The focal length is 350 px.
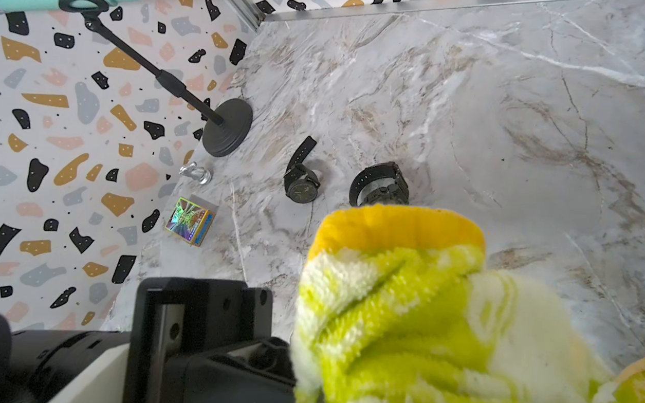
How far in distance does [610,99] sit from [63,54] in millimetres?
781

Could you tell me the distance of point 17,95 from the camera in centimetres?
57.1

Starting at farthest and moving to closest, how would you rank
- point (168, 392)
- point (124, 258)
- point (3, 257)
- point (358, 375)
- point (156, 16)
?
1. point (124, 258)
2. point (156, 16)
3. point (3, 257)
4. point (168, 392)
5. point (358, 375)

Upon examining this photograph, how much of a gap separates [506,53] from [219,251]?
49.1cm

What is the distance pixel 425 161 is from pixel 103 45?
1.936 feet

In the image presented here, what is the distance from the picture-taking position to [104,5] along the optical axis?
0.46 m

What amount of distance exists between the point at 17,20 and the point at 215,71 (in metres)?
0.33

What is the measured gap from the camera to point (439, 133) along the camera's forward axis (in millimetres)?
432

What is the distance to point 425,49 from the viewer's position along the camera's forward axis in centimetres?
49.6

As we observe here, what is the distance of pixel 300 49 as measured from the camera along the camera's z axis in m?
0.66

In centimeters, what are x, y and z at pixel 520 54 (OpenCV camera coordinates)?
(25.0, -17.2, 41.1)

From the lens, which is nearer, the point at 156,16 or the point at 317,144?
the point at 317,144

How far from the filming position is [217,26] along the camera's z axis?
30.28 inches

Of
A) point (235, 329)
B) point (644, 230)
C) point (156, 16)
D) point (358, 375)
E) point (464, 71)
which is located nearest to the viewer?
point (358, 375)

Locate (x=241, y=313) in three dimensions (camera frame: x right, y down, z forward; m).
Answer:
(-0.039, 0.051, 0.175)

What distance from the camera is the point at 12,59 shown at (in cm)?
55.7

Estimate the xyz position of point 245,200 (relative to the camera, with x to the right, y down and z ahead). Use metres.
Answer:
(-0.122, -0.003, 0.579)

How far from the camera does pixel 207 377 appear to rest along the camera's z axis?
12.7 centimetres

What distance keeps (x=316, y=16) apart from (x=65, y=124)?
47.9cm

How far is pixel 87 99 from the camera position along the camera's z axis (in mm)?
635

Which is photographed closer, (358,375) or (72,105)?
(358,375)

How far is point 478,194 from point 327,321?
0.34m

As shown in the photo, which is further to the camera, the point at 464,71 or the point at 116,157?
the point at 116,157
